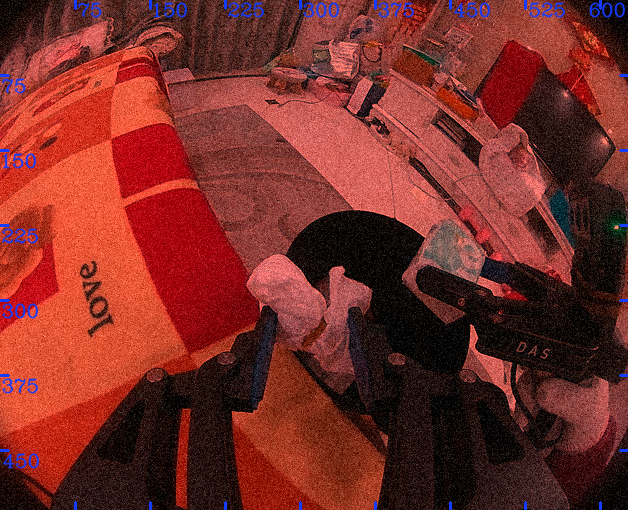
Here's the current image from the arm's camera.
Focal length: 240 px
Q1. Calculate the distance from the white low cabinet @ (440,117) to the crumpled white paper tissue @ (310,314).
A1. About 159.4 cm.

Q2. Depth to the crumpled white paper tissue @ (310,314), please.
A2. Around 11.3 cm.

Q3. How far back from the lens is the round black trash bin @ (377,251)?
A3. Somewhere near 28.1 cm.

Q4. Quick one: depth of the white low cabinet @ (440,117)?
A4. The camera is 116.5 cm from the white low cabinet @ (440,117).

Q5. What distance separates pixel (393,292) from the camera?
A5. It's roughly 29.8 cm from the lens.

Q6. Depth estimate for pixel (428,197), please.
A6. I'd say 124.4 cm.

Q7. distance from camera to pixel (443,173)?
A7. Pixel (443,173) sits about 126.9 cm away.

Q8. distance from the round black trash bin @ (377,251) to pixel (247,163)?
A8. 84.1 cm

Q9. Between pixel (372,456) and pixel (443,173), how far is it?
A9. 153.0 cm or so.

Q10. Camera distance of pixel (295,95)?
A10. Roughly 149.5 cm.

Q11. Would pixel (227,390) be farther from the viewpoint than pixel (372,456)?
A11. No.

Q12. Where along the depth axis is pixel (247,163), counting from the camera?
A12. I'd say 94.4 cm.

